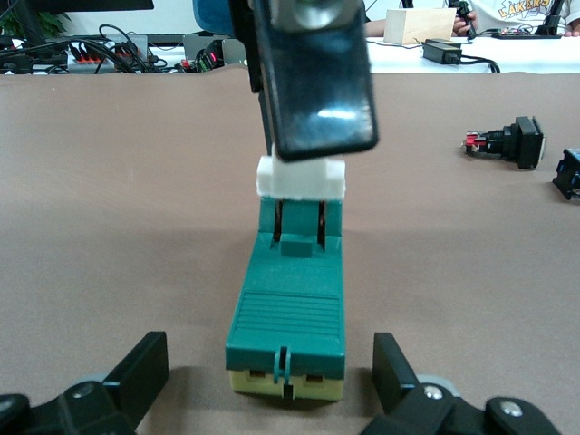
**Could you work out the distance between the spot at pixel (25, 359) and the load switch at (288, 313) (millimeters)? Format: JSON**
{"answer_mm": 120}

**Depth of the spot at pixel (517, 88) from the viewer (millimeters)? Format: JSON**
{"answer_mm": 562}

